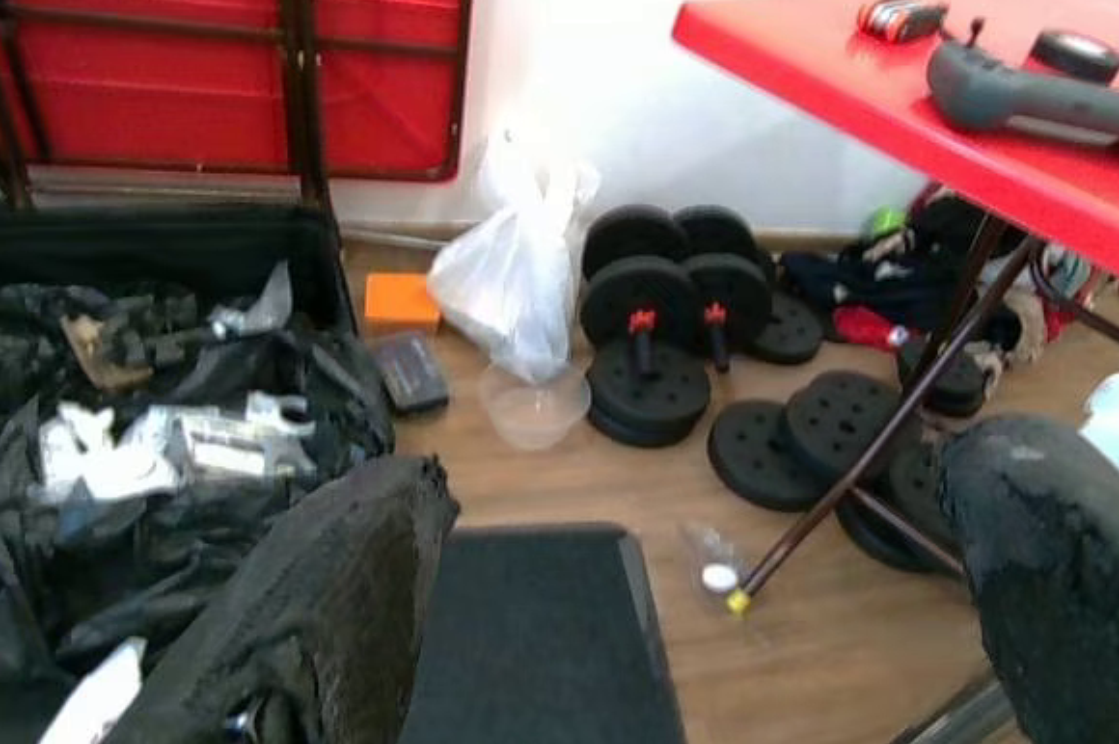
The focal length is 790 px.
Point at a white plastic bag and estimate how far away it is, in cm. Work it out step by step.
Pixel: (502, 284)
Edges: (484, 347), (568, 159)
Apparent span = √((568 - 484)² + (347 - 159)²) = 206 px
Actual span ≈ 33.4 cm
Depth = focal length × actual span / apparent span = 790 × 33.4 / 206 = 128.1 cm
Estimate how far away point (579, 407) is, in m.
1.206
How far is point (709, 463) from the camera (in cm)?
122.0
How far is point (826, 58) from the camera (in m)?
0.564
